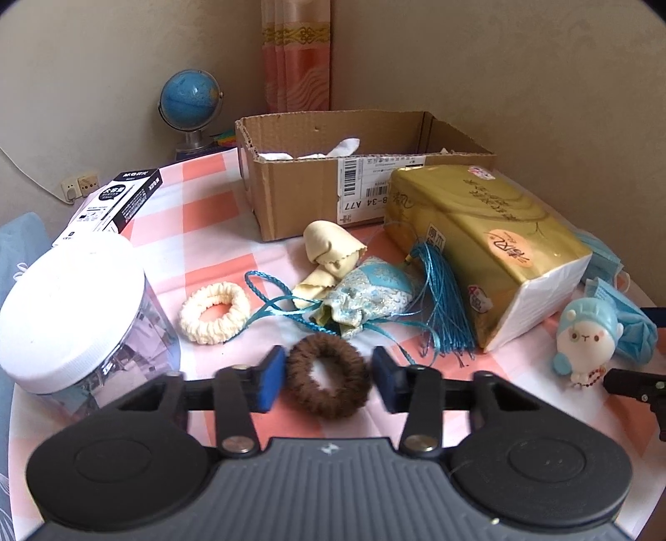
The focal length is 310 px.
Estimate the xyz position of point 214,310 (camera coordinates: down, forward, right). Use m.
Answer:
(0.020, 0.194, -0.076)

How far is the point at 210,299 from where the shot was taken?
0.631ft

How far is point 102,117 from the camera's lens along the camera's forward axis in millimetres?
793

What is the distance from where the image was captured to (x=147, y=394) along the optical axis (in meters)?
0.080

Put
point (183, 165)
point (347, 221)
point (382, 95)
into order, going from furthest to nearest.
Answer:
1. point (382, 95)
2. point (183, 165)
3. point (347, 221)

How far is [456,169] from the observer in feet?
0.722

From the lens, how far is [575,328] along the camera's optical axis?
5.59 inches

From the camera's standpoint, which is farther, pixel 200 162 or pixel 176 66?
pixel 176 66

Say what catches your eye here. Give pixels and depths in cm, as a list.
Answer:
- globe (190,100): 78.0 cm
- black-white carton (113,200): 27.2 cm
- cream cloth (329,256): 20.0 cm
- open cardboard box (316,187): 21.9 cm
- white lid (71,312): 10.3 cm
- gold tissue pack (483,246): 15.2 cm

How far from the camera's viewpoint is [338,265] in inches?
7.89

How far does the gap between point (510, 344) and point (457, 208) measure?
9.4cm

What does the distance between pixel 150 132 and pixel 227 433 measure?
1239 mm

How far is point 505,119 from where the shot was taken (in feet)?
1.131

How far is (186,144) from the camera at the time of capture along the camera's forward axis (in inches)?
36.91

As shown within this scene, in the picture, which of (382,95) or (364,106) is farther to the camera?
(364,106)

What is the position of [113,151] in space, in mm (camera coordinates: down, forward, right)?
(-490, 899, -827)

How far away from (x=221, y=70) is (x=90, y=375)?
118.5cm

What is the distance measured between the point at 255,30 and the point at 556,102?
1.071 metres
